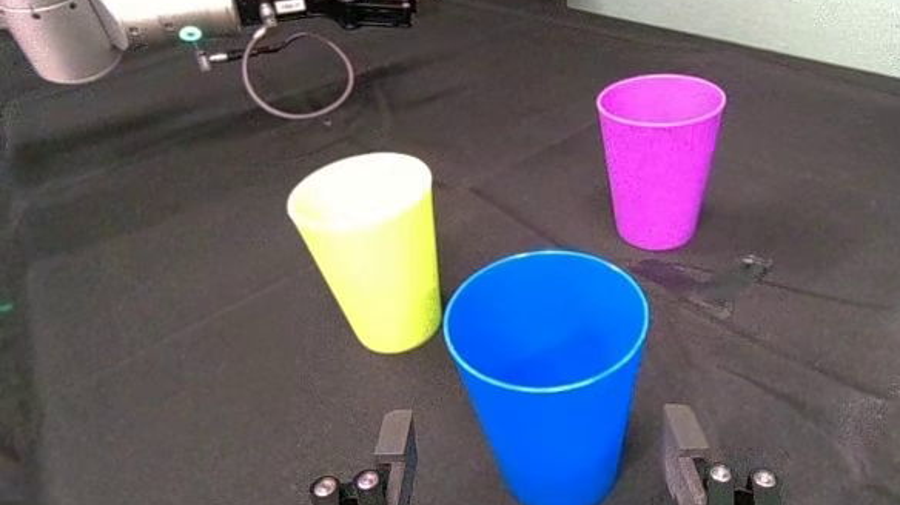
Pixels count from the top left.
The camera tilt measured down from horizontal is 36°.
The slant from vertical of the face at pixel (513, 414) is 6°.
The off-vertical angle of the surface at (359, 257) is 8°.
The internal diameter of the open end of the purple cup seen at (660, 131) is 61 mm.
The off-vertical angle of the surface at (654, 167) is 8°.
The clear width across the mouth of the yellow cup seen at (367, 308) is 58 mm.
